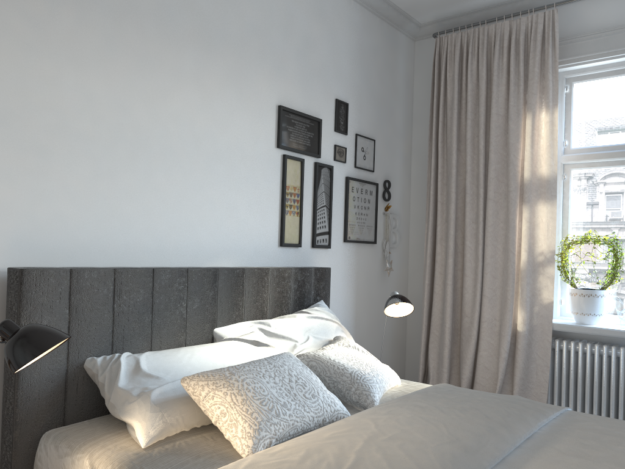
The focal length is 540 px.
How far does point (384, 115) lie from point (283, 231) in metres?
1.35

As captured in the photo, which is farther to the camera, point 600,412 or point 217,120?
point 600,412

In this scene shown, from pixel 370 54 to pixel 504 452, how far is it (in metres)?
2.79

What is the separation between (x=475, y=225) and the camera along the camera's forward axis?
3.52m

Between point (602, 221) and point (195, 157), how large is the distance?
2.52 metres

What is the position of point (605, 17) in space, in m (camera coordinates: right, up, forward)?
(1.78, 1.38, 3.29)

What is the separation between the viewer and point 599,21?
3.31 meters

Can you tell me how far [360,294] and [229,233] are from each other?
1.23 meters

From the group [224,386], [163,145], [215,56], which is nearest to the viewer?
[224,386]

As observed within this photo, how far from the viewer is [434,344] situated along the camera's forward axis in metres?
3.59

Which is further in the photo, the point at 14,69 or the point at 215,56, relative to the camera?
the point at 215,56

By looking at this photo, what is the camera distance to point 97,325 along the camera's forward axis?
1.96 metres

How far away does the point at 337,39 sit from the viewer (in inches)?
131

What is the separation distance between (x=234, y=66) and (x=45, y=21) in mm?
928

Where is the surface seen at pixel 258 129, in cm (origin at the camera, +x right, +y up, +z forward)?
(-28, 60, 281)

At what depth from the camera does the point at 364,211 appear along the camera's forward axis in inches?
141

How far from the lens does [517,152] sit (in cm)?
333

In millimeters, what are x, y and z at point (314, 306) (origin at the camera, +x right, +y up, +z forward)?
(8, -328, 2877)

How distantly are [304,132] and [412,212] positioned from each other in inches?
52.2

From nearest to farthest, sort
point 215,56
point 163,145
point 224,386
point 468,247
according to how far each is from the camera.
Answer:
point 224,386 → point 163,145 → point 215,56 → point 468,247

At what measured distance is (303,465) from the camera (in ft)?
4.56

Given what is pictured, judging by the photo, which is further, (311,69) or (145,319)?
(311,69)

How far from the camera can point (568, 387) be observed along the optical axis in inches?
129
